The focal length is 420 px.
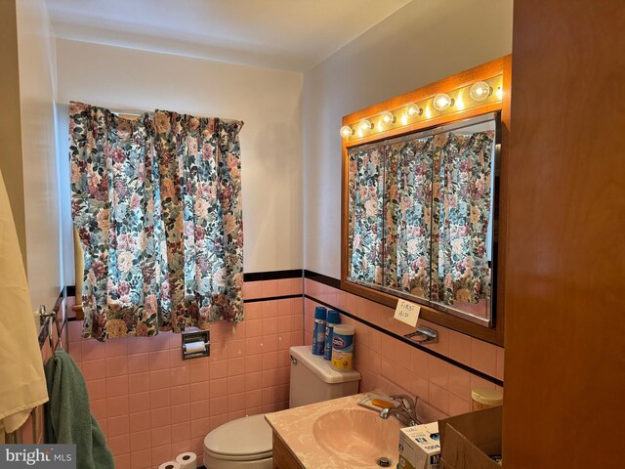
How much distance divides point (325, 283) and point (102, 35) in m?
1.67

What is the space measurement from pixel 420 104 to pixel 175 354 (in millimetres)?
1795

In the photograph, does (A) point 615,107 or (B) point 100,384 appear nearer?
(A) point 615,107

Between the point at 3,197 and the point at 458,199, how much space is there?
1.25 metres

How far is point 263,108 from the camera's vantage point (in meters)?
2.47

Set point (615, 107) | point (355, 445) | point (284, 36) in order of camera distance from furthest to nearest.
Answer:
point (284, 36) → point (355, 445) → point (615, 107)

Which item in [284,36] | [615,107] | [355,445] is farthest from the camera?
[284,36]

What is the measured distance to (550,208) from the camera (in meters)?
0.63

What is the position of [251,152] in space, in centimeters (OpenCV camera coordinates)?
(-36, -48, 245)

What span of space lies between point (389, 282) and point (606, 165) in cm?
124

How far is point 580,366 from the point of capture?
0.59 m

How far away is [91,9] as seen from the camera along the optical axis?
1.75 m

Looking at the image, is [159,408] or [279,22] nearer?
[279,22]

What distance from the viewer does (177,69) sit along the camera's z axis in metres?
2.25

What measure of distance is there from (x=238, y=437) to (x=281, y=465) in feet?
1.93

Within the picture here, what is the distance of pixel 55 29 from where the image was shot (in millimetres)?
1917

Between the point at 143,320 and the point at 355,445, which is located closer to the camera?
the point at 355,445

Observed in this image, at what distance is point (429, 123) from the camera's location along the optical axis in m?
1.54

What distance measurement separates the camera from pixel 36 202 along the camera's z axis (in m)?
1.27

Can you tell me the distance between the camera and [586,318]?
583 mm

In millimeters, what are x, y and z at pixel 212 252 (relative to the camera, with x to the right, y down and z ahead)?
(-558, 101, 2336)

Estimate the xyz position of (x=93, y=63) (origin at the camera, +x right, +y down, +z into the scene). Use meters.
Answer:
(-1.08, -0.84, 2.07)

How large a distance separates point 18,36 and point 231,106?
1.38m
